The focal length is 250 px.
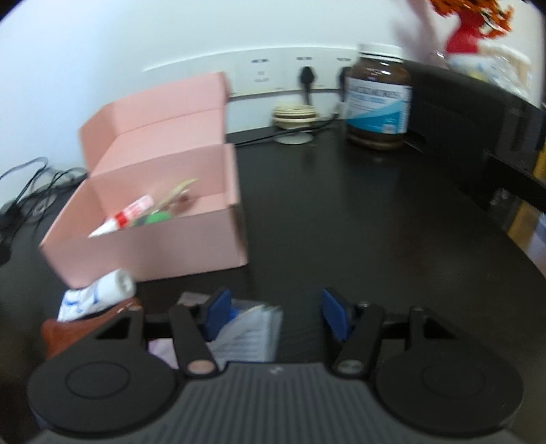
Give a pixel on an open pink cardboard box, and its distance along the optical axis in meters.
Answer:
(160,246), 0.166 meters

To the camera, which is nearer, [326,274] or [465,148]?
[326,274]

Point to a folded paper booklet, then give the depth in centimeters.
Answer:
(250, 333), 13.3 centimeters

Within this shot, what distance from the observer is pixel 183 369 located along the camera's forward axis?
54 millimetres

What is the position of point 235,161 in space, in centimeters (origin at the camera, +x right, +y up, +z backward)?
(-5.4, 10.2, -34.6)

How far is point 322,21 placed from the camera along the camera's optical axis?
352mm

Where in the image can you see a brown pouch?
(65, 333)

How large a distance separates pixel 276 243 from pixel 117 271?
132 mm

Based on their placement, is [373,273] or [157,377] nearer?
[157,377]

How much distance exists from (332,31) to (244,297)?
1.639ft

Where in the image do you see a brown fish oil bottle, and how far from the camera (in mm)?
(377, 99), 293 mm

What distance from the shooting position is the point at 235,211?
0.533ft

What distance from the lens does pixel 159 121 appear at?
30.4cm

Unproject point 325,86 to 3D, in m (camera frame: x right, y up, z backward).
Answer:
(0.101, 0.291, -0.434)

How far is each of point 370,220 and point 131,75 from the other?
459 mm

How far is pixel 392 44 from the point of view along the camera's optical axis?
396 millimetres

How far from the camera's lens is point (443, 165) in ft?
1.04

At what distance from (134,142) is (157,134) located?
0.108 ft

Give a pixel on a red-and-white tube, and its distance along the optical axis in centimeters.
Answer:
(126, 214), 23.4 centimeters

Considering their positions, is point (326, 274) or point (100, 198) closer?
point (326, 274)

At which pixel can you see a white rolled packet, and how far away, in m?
(99,297), 0.152 m

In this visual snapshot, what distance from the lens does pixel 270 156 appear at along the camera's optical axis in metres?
0.35

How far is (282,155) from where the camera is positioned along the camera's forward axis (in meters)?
0.35
